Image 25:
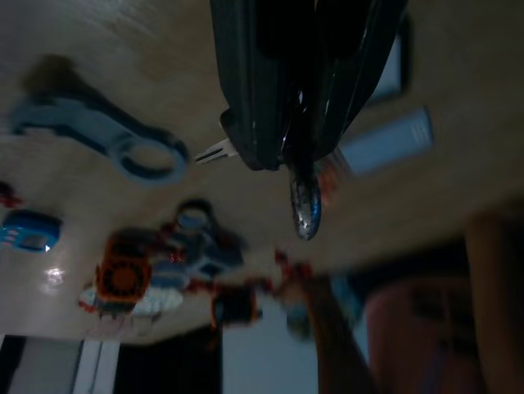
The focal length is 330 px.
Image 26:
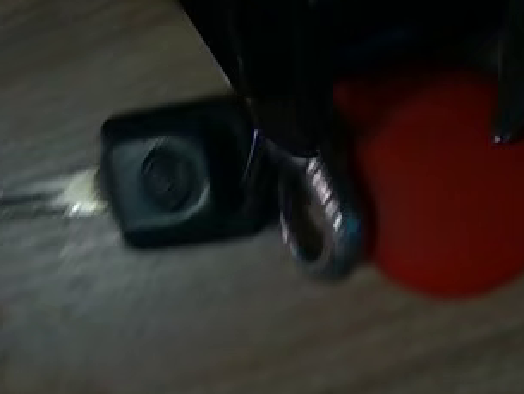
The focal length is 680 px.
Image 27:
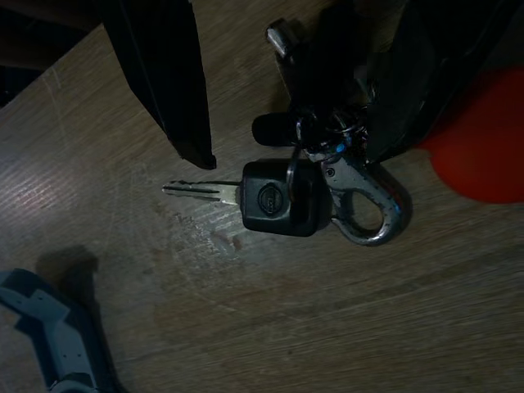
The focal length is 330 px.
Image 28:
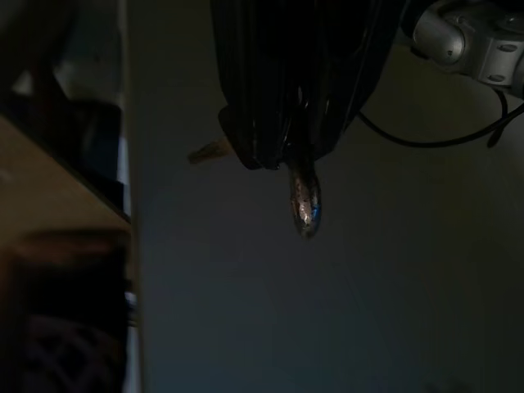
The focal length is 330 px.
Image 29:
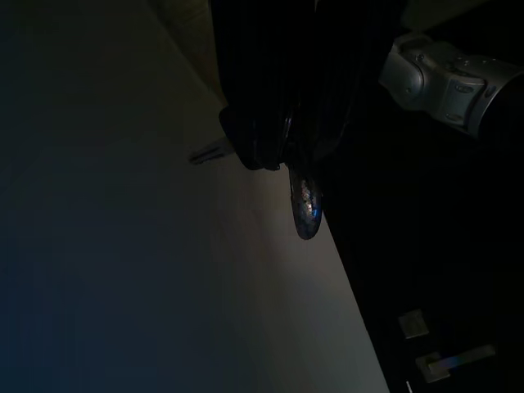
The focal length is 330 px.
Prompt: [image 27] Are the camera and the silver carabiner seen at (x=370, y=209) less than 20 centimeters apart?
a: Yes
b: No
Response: a

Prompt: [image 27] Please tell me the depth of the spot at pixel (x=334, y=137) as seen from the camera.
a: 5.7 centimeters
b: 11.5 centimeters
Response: b

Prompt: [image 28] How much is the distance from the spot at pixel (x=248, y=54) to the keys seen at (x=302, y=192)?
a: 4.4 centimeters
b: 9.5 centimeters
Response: a

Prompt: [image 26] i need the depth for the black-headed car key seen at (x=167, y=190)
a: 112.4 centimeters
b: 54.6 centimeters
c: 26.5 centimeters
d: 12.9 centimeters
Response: d

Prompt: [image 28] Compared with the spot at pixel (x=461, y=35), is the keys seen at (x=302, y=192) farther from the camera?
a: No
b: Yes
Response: a

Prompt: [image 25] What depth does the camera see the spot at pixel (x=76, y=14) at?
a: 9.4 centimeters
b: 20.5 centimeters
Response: b

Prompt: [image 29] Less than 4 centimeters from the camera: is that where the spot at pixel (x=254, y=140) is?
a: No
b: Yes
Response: a

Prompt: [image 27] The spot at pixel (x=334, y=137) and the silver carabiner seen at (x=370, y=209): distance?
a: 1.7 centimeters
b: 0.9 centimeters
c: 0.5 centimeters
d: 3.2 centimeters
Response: d

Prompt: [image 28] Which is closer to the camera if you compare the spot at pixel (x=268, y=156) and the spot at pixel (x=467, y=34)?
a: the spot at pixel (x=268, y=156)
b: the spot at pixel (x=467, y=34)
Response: a

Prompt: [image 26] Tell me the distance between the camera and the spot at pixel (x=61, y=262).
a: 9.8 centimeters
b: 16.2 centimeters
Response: b

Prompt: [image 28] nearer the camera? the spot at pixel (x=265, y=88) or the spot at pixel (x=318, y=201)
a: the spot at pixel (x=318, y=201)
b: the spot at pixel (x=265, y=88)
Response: b

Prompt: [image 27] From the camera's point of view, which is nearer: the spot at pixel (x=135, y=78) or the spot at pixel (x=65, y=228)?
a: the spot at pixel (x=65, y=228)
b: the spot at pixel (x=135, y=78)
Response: b

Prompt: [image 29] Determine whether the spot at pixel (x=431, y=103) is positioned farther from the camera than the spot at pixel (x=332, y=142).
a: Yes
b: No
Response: a

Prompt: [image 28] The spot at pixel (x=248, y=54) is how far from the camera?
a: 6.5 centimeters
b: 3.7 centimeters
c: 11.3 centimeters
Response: a

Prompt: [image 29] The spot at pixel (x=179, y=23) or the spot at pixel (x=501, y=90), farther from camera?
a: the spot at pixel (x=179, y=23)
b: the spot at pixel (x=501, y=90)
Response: a

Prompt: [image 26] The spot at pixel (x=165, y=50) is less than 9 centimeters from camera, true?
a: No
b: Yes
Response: a

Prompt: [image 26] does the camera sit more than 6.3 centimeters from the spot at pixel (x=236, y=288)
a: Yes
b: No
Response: a

